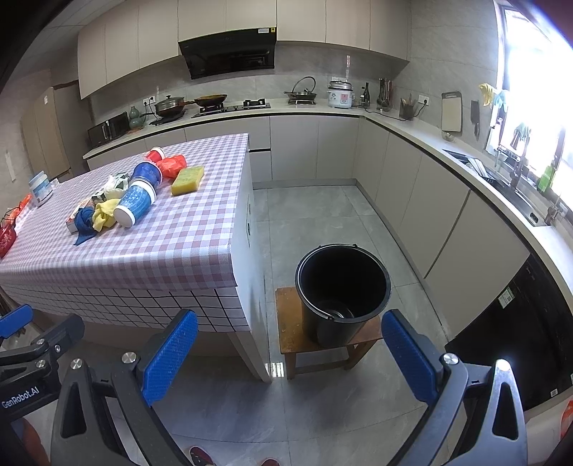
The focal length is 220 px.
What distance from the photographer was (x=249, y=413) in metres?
0.79

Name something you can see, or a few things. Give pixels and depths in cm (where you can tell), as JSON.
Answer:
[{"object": "window", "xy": [530, 82]}, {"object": "black range hood", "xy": [228, 53]}, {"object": "grey tiled floor", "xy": [322, 214], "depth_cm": 181.6}, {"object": "hob", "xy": [232, 105], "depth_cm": 183.1}, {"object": "sink", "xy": [516, 192]}]

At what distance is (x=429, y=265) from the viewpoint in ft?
3.71

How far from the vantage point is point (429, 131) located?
1295mm

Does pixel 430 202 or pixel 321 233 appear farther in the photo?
pixel 321 233

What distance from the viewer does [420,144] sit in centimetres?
101.3

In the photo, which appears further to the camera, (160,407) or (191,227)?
(160,407)

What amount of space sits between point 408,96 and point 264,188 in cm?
181.4

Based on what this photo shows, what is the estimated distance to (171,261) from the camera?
29.9 centimetres

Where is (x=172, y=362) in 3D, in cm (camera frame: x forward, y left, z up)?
(8.0, 5.2, -5.2)

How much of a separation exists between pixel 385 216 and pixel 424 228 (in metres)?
0.51

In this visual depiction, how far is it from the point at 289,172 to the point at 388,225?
1.04 metres

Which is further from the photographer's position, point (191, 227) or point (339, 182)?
point (339, 182)

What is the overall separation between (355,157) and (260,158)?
35.99 inches

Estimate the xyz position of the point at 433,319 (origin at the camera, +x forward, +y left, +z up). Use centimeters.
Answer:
(106.7, -88.9, -43.6)

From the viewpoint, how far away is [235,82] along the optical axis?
69.33 inches

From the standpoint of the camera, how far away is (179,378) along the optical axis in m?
0.89

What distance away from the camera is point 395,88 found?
1.73m
